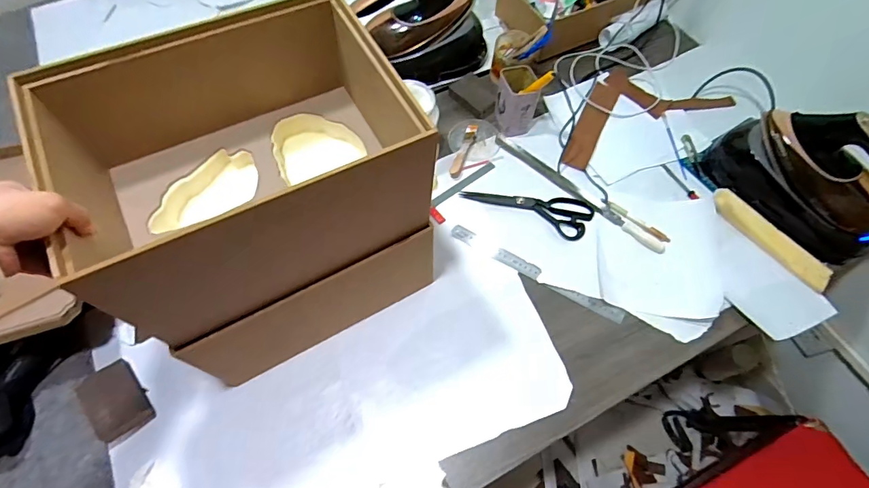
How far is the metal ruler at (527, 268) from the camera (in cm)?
77.3
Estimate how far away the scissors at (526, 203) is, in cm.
83.4
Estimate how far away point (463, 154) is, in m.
0.877
